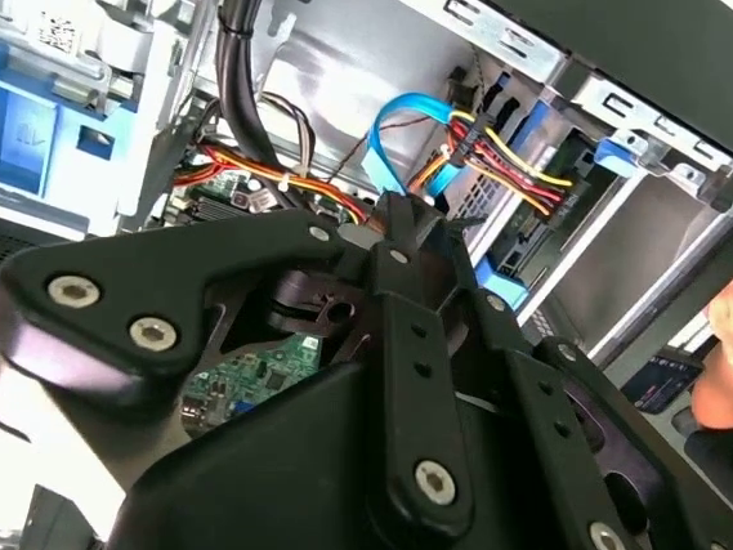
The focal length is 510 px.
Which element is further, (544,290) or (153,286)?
(544,290)

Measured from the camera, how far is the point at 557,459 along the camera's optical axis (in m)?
0.076

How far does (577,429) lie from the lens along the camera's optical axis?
8.6 cm

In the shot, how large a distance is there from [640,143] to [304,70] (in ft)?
0.693

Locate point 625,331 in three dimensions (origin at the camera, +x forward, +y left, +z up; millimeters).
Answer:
(249, -128, -28)

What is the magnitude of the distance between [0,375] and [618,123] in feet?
0.647

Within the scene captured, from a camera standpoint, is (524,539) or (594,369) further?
(594,369)

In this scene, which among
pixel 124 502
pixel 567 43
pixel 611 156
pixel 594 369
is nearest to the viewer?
pixel 124 502

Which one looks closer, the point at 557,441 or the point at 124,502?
the point at 124,502

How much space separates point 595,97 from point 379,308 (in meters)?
0.134

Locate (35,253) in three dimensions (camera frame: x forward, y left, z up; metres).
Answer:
(0.071, 0.046, 0.003)

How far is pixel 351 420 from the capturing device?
0.250 ft

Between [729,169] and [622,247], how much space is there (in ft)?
0.296

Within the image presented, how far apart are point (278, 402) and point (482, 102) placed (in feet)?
0.862

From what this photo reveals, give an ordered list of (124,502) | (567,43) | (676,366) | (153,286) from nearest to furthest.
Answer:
(124,502) → (153,286) → (567,43) → (676,366)

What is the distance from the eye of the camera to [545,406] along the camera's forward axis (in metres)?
0.087

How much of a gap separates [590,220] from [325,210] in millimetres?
185

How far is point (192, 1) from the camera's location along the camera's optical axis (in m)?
0.190

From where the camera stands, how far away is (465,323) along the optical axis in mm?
118

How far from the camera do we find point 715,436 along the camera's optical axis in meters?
0.633

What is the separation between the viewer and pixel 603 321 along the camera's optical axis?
0.284 meters

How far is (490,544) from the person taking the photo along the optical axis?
0.067 meters

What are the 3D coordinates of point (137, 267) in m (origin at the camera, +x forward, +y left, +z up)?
(0.078, 0.035, 0.001)
